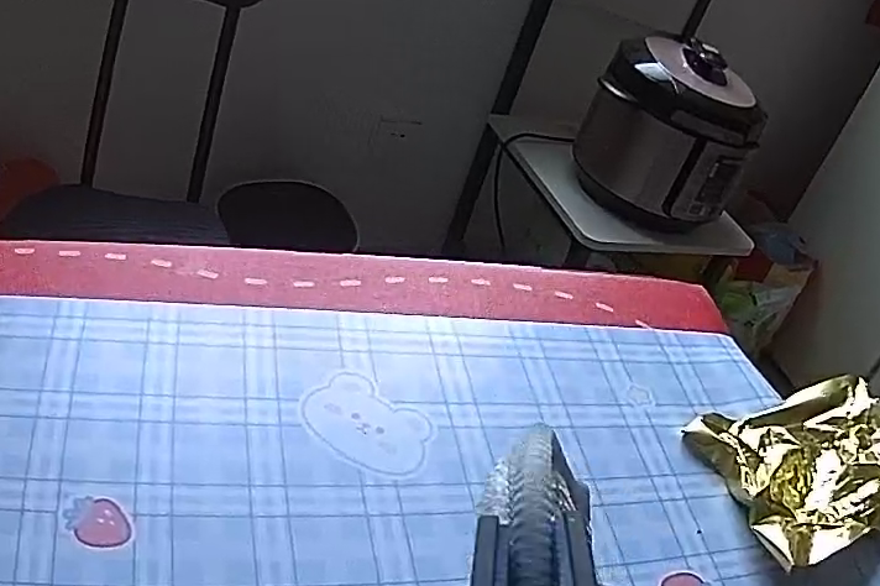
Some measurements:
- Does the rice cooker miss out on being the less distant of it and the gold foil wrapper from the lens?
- yes
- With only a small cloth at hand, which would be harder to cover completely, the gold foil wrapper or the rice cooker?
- the rice cooker
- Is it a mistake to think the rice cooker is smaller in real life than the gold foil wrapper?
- yes
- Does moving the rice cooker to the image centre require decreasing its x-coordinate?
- yes
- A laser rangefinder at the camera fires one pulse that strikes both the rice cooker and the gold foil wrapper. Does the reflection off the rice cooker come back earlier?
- no
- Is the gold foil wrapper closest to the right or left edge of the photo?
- right
